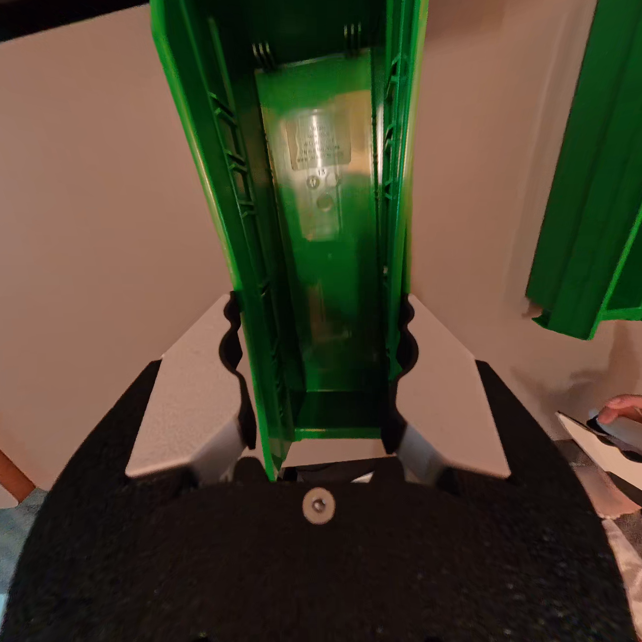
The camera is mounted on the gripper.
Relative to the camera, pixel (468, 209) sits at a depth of 28.7 cm.
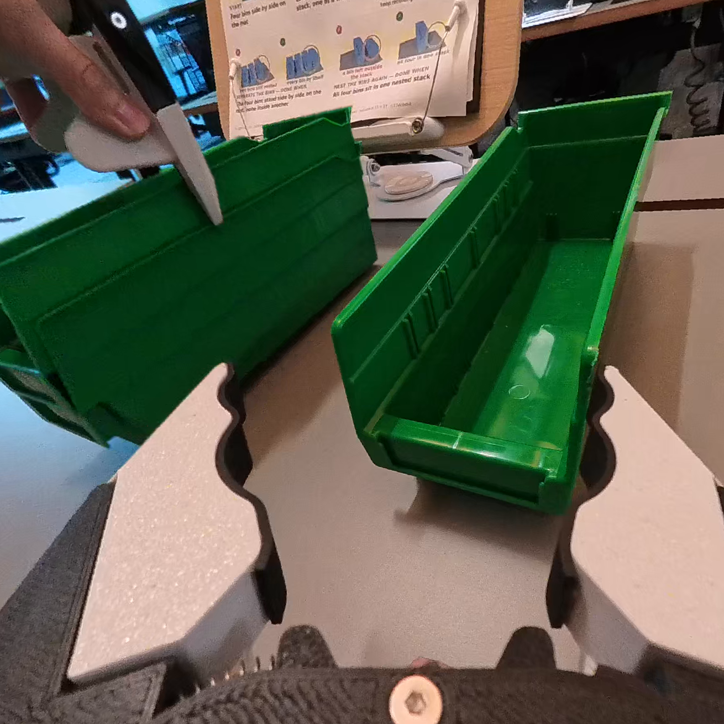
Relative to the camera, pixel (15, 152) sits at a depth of 339.7 cm.
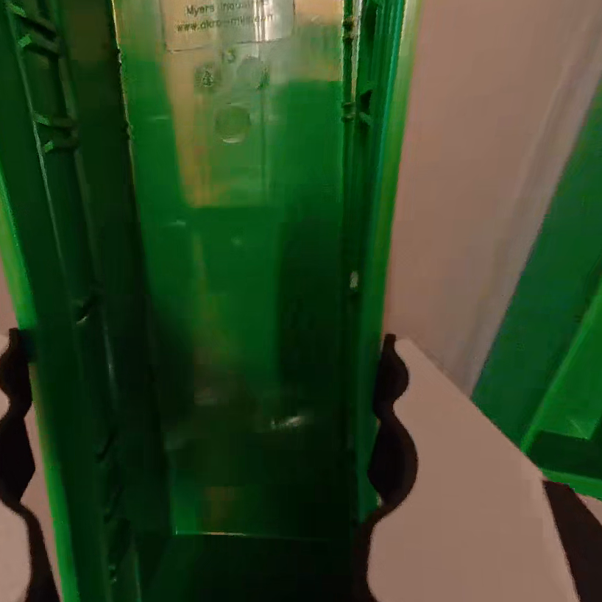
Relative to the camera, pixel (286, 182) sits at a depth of 20.1 cm.
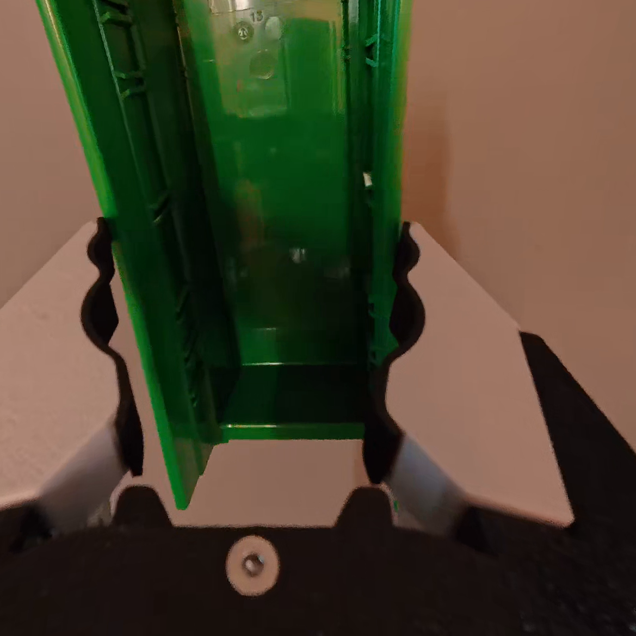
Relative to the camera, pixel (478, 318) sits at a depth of 9.9 cm.
